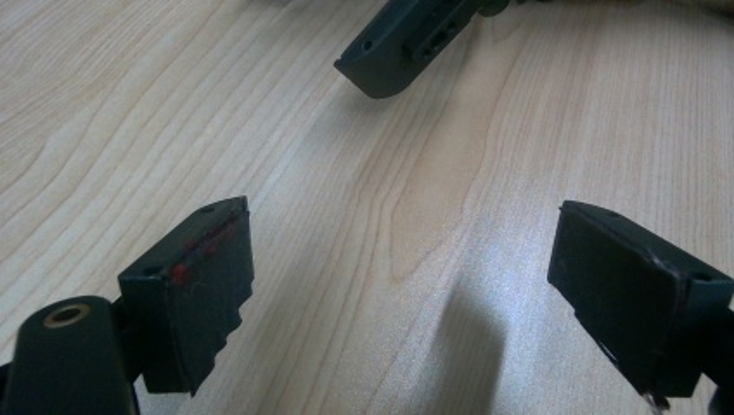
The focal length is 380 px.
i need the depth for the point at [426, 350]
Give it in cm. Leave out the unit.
11.0
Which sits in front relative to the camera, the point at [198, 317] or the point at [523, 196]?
point at [198, 317]
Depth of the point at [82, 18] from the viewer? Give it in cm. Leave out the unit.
16.2
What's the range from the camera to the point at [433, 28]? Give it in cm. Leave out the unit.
10.7
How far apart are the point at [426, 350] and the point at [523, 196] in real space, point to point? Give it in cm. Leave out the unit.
6.7
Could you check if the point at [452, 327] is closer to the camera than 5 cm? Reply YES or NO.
NO
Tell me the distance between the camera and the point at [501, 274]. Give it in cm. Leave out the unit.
12.3
